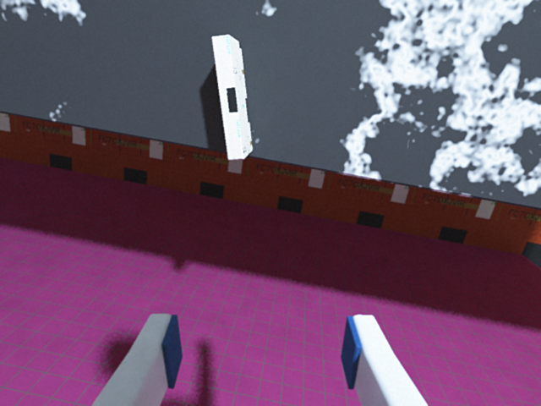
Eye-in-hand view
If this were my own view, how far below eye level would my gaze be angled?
~71°

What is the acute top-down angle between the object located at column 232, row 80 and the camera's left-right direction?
~85°

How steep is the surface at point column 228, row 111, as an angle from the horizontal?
~0°

